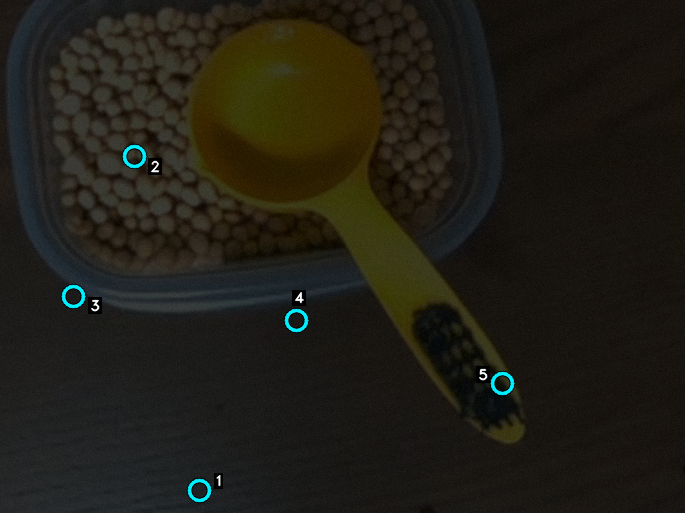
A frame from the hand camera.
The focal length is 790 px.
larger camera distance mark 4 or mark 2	Mark 4
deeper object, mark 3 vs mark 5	Mark 3
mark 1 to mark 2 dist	139 mm
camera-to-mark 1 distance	320 mm
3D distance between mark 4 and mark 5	104 mm
